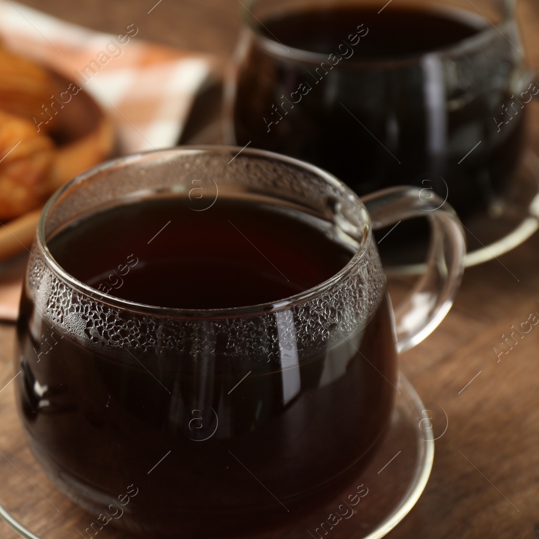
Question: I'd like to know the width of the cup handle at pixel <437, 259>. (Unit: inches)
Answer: 1.1

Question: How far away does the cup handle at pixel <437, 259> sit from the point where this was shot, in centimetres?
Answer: 39.9

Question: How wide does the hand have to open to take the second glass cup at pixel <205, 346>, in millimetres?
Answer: 101

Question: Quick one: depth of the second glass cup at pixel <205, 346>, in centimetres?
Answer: 32.8

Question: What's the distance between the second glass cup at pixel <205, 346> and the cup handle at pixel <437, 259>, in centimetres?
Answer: 10.6

